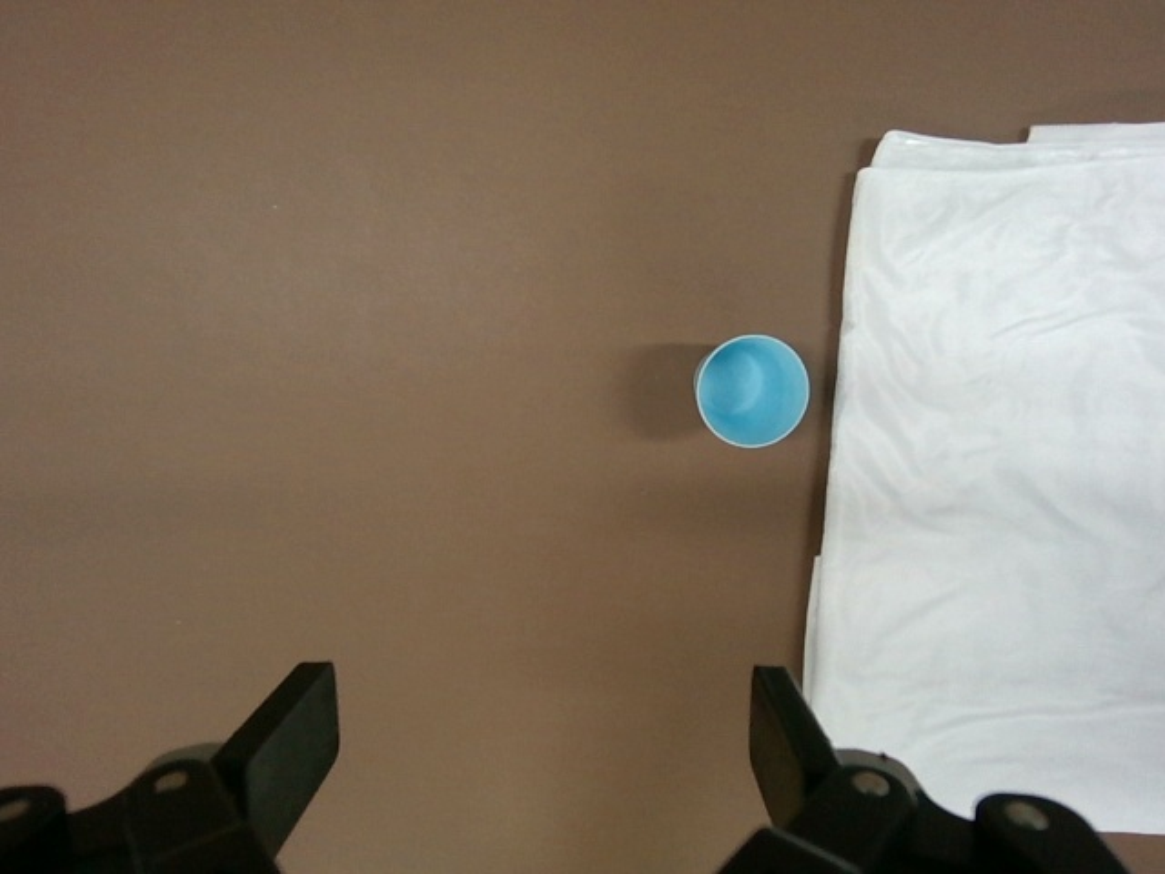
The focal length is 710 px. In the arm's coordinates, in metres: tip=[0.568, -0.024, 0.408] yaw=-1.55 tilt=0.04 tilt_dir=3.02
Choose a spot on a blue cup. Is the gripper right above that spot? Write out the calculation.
Blue cup: pixel (754, 381)
Going straight down, the gripper lands at: (578, 459)
Gap right in the picture ≈ 0.137 m
Gap up in the picture ≈ 0.060 m
Picture right, in the arm's axes = (cos(yaw), sin(yaw)) = (cos(-1.55), sin(-1.55)) = (0.021, -1.000)
Picture up, in the arm's axes = (-sin(yaw), cos(yaw)) = (1.000, 0.021)
Move = gap right * picture right + gap up * picture up = 0.137 * (0.021, -1.000) + 0.060 * (1.000, 0.021) = (0.063, -0.136) m
Goal = tip + move = (0.568, -0.024) + (0.063, -0.136) = (0.631, -0.160) m
Length of the move = sqrt(0.063^2 + (-0.136)^2) = 0.150 m
Lined up (within 0.02 m)? 0.150 >= 0.02, so no
